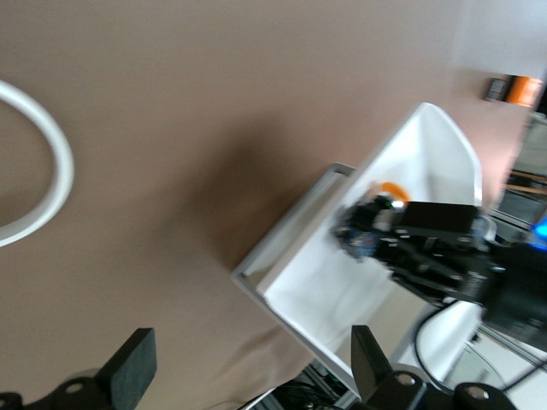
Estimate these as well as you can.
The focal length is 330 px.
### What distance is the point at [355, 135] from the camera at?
627 millimeters.

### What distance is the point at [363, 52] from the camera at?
550 millimeters.

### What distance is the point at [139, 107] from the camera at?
364 millimeters.

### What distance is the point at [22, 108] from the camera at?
292 millimeters.

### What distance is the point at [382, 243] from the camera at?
360 millimeters.

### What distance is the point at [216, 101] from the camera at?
419 millimeters.

